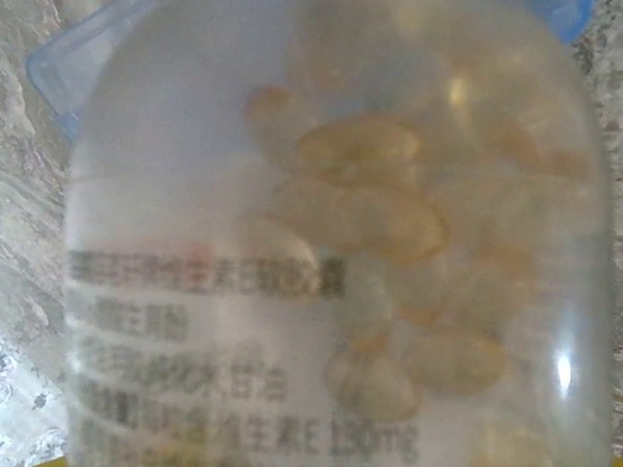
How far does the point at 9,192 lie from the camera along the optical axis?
21.3cm

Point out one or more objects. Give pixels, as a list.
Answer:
- clear pill bottle (328, 271)

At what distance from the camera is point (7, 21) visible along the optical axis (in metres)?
0.140

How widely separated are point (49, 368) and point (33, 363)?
28 mm

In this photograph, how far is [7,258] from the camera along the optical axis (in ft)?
0.886

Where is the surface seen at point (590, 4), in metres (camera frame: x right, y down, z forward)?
(0.039, -0.032, 0.072)

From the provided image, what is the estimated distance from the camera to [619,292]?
0.326 feet

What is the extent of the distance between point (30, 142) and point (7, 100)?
1.6 cm

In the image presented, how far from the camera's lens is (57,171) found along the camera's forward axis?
18.1 cm

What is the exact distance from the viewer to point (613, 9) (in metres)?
0.071

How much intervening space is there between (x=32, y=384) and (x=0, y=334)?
0.184 feet

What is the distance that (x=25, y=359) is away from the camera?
1.395 feet

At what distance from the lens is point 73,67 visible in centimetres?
13.2

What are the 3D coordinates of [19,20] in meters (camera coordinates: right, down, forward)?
(-0.075, -0.055, 0.137)
